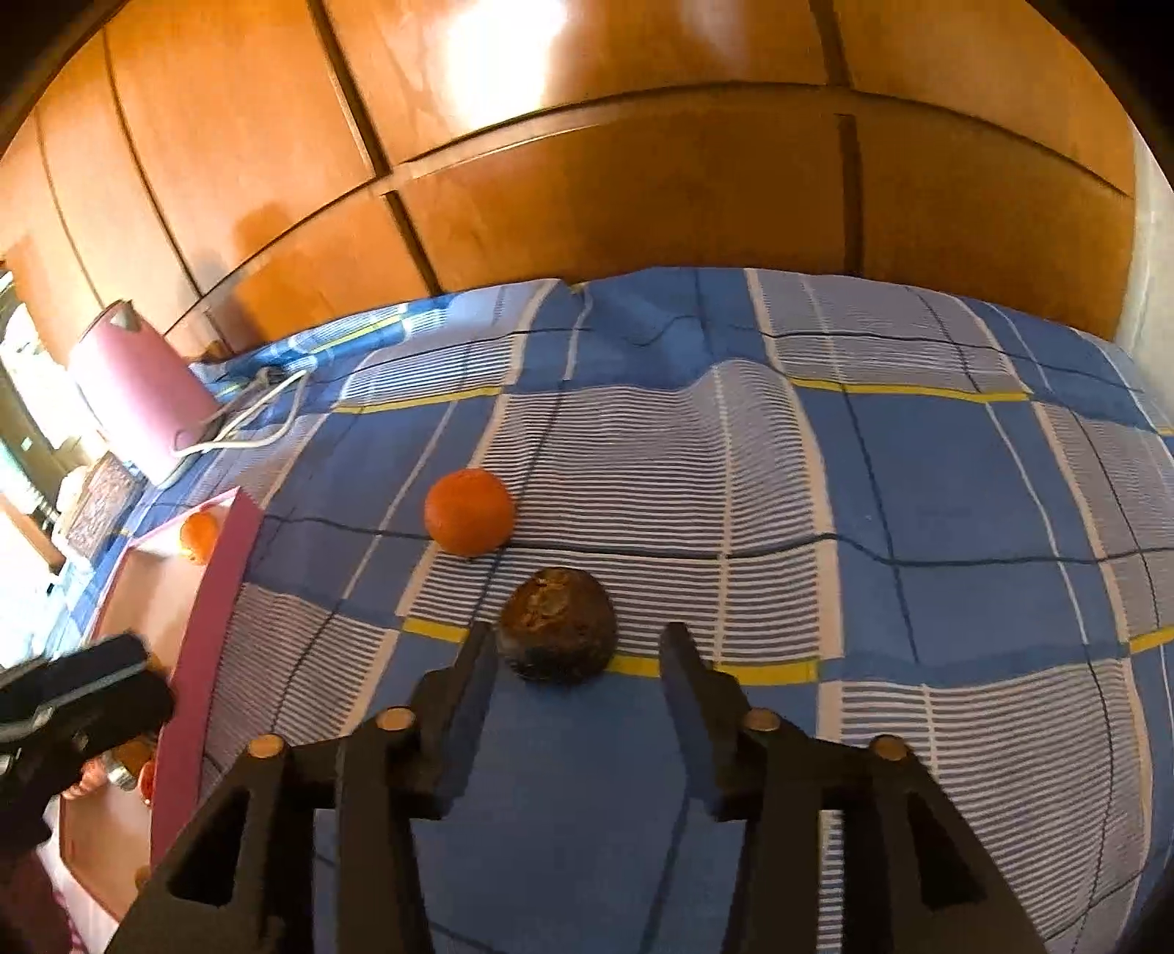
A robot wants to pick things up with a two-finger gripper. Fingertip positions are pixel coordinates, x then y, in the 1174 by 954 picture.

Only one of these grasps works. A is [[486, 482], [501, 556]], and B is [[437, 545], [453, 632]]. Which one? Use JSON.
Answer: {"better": "A", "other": "finger_hits_object"}

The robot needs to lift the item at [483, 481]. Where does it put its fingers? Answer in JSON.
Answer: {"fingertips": [[409, 568], [544, 478]]}

